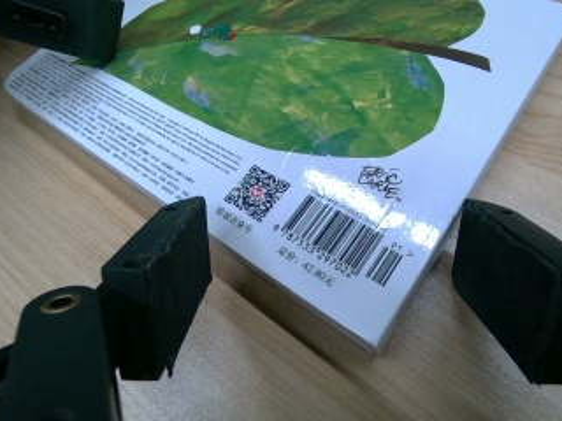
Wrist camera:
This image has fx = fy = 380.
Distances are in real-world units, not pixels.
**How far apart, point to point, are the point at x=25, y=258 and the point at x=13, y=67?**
4.3 inches

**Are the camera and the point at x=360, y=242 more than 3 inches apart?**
yep

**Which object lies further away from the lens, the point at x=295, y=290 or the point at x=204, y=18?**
the point at x=204, y=18

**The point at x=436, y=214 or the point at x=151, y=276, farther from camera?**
the point at x=436, y=214

